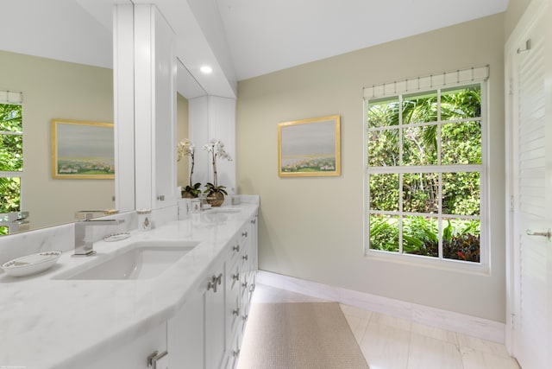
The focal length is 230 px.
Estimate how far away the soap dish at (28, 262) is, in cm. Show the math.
Edge pixels: (2, 270), (60, 255)
Actual size: about 18.8 cm
Size in pixels = sqrt((60 - 2)^2 + (270 - 255)^2) = 60 px
Depth = focal length * actual size / size in pixels = 230 * 18.8 / 60 = 72.1 cm
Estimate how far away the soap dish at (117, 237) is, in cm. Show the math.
Edge pixels: (103, 240), (130, 234)
Actual size: about 13.7 cm
Size in pixels = sqrt((130 - 103)^2 + (240 - 234)^2) = 28 px
Depth = focal length * actual size / size in pixels = 230 * 13.7 / 28 = 112.5 cm
